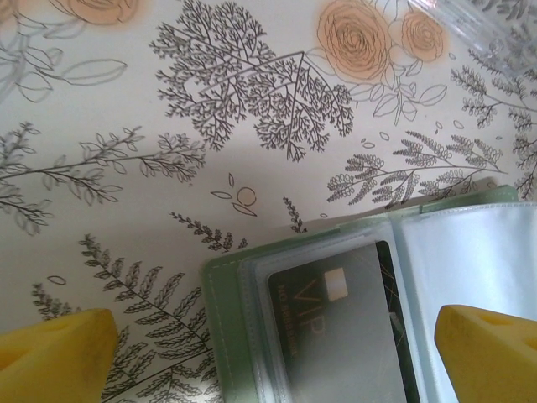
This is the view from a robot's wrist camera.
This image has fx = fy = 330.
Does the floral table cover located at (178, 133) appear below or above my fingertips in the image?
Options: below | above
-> above
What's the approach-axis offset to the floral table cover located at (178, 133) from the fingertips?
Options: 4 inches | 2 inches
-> 2 inches
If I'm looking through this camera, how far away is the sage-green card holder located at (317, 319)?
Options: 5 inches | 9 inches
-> 5 inches
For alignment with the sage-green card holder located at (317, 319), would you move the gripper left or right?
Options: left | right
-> right
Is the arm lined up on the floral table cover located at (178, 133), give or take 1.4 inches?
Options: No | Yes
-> No
